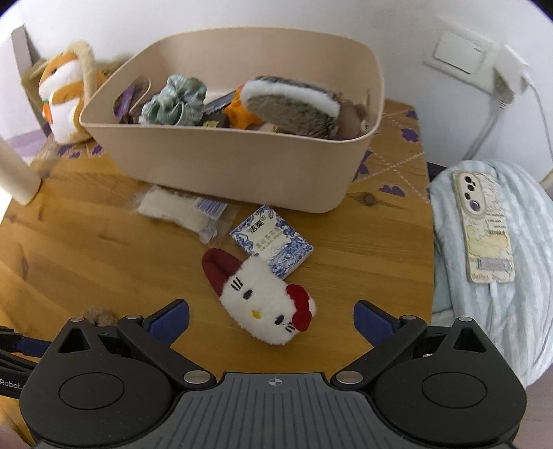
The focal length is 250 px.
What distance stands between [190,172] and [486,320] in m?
0.367

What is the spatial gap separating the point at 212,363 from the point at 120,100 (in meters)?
0.316

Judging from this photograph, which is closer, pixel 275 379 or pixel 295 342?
pixel 275 379

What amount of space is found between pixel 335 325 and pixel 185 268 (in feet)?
0.503

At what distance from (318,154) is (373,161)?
6.18 inches

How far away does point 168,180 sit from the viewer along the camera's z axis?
25.7 centimetres

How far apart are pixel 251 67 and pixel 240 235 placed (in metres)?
0.226

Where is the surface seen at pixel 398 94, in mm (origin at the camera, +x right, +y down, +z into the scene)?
(193, -225, 317)

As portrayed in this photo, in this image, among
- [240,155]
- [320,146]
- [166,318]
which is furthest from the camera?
[240,155]

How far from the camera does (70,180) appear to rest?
31.3 centimetres

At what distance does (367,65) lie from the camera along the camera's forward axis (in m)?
0.212

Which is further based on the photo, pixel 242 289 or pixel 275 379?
pixel 242 289

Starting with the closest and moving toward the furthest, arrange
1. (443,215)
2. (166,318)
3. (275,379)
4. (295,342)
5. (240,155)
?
(275,379), (166,318), (240,155), (295,342), (443,215)

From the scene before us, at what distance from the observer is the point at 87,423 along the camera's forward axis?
1.30 inches

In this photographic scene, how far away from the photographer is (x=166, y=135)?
17.3 cm

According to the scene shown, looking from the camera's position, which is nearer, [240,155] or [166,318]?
[166,318]

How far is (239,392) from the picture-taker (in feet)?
0.172

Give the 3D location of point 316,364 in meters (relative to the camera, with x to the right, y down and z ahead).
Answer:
(0.039, 0.107, 0.206)

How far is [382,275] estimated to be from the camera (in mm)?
233

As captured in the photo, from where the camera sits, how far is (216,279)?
0.226 metres

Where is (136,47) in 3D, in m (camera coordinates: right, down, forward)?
(-0.239, -0.344, 0.313)

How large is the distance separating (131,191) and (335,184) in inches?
9.67

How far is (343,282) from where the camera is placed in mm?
234
